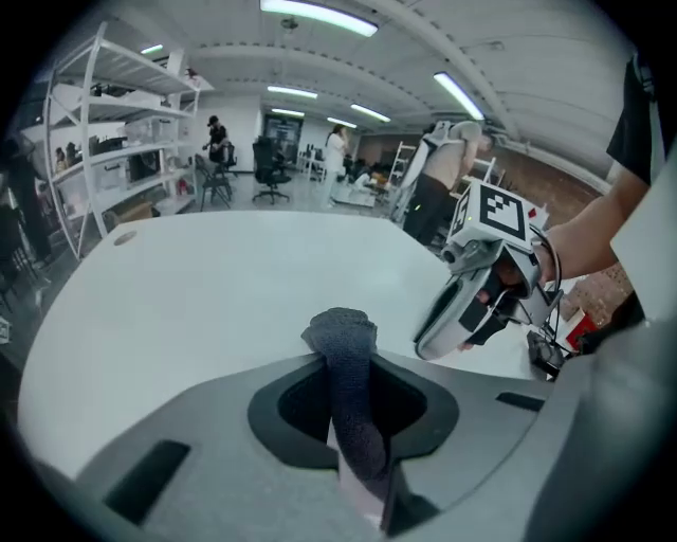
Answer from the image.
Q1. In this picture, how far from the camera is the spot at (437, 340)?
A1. 13.0 centimeters

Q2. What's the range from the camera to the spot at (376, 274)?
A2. 26.5 centimeters

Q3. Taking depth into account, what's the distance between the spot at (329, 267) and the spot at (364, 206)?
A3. 406.6 centimeters

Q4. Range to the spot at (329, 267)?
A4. 24.9 centimeters

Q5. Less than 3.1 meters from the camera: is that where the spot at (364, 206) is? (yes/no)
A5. No

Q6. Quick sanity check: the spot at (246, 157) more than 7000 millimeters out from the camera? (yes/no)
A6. No

